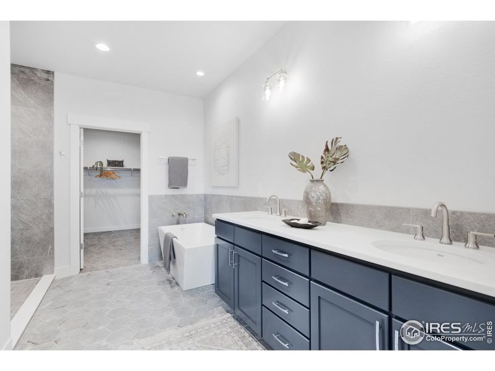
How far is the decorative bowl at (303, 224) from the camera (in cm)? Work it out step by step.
Edge pixels: (282, 220), (320, 225)
Actual size ≈ 26.5 cm
Size in pixels = sqrt((320 - 282)^2 + (225 - 220)^2) = 38 px
Focal length ≈ 230 px
Distance from the camera = focal length * actual size / size in pixels = 230 * 26.5 / 38 = 160.4 cm
